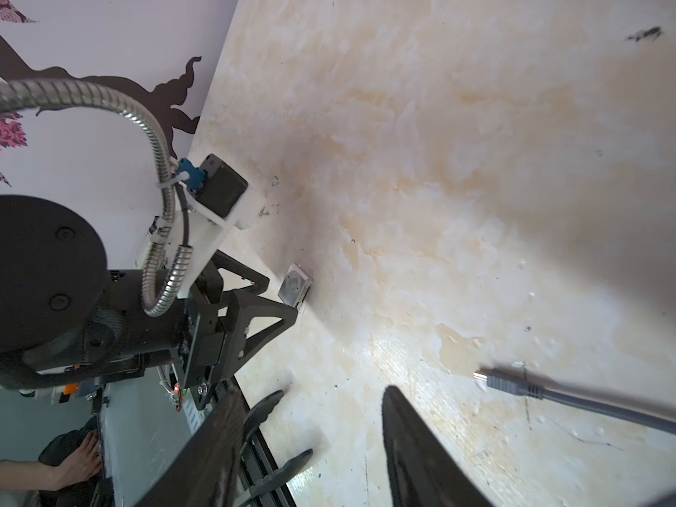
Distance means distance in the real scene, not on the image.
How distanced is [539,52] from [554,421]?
0.676 ft

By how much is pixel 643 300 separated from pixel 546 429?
80mm

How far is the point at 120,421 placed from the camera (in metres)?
0.622

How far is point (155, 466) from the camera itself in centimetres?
47.7

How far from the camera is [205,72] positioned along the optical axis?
0.534 metres

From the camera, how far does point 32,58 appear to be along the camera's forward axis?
0.386 meters

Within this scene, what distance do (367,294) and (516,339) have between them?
0.352 ft

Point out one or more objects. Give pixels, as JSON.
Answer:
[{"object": "grey cable plug", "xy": [496, 380]}]

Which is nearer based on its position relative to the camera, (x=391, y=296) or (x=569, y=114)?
(x=569, y=114)

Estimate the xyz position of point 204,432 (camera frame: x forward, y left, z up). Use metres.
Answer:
(0.072, 0.035, -0.043)

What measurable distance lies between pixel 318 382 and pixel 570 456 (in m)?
0.180

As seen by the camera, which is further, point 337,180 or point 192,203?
point 337,180

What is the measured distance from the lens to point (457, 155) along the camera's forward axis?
215 mm

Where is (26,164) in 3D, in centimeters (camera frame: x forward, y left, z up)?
(43.2, 53.6, 14.1)

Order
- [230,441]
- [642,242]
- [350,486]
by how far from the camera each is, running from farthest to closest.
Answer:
[350,486], [642,242], [230,441]

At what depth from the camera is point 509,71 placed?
199 millimetres

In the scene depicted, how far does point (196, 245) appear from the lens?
0.189 meters

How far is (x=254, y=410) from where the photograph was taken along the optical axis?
29.4 cm
